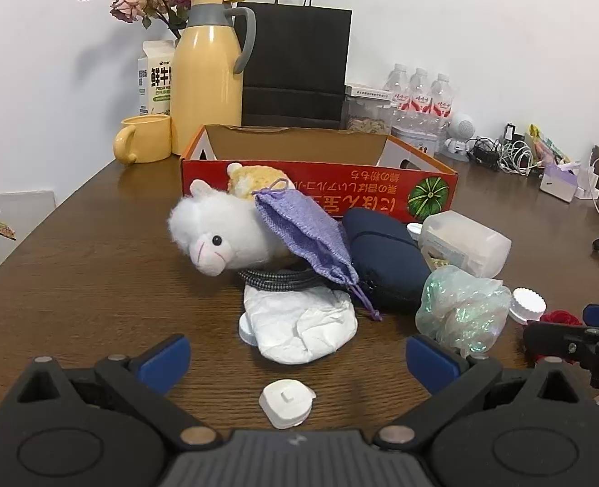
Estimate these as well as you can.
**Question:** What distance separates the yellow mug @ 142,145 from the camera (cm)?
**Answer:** 53.9 centimetres

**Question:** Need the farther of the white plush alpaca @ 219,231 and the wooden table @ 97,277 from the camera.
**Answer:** the wooden table

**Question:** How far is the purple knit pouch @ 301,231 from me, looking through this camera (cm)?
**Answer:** 22.9 centimetres

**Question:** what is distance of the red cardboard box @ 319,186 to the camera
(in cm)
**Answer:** 36.0 centimetres

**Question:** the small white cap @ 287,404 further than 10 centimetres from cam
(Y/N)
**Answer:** Y

